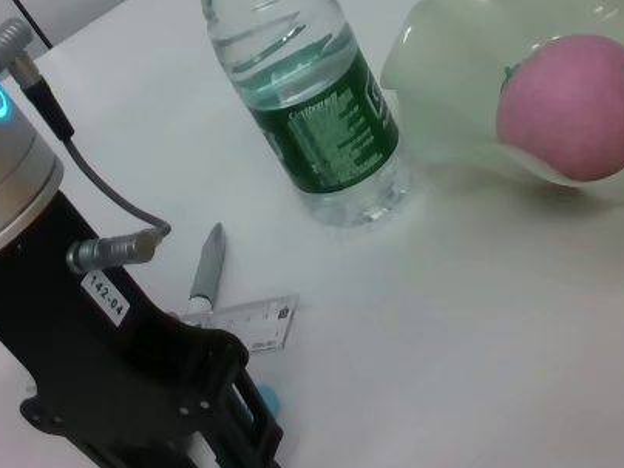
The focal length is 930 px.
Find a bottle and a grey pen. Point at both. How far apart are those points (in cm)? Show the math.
Bottle: pixel (284, 44), depth ≈ 40.0 cm
Grey pen: pixel (212, 254), depth ≈ 47.5 cm
Difference in the image plane ≈ 10.8 cm
Depth difference = 47.5 − 40.0 = 7.5 cm
Total distance = √(difference in the image plane² + depth difference²) = √(10.8² + 7.5²) = 13.1 cm
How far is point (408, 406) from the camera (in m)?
0.36
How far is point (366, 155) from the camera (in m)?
0.43
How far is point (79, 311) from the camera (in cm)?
29.6
